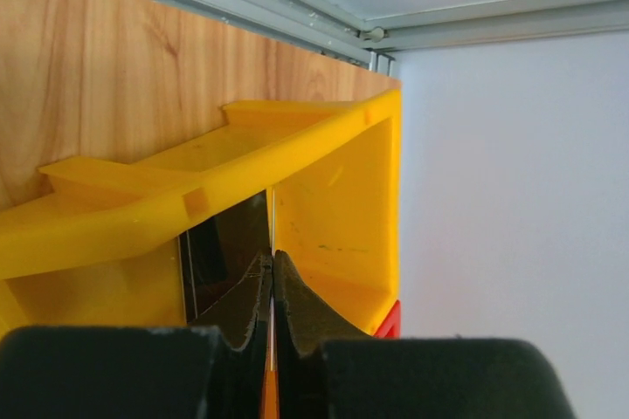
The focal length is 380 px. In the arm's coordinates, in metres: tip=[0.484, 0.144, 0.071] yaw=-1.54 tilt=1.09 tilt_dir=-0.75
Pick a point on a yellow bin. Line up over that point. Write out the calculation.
Yellow bin: pixel (65, 261)
Spot straight below the gripper: (186, 235)
Offset right in the picture ≈ -0.080 m
Offset up in the picture ≈ 0.020 m (measured parallel to the ground, though from here the point appears below the landing spot)
Picture right, in the arm's axes = (cos(yaw), sin(yaw)) = (cos(-1.54), sin(-1.54)) = (0.031, -1.000)
Picture up, in the arm's axes = (-sin(yaw), cos(yaw)) = (1.000, 0.031)
Move = offset right · picture right + offset up · picture up = -0.080 · (0.031, -1.000) + 0.020 · (1.000, 0.031) = (0.018, 0.081) m
Target = tip + move = (0.484, 0.144) + (0.018, 0.081) = (0.502, 0.225) m
Length of the move = √(0.018² + 0.081²) = 0.083 m
Lined up to begin with (within 0.02 m)? 0.083 ≥ 0.02, so no
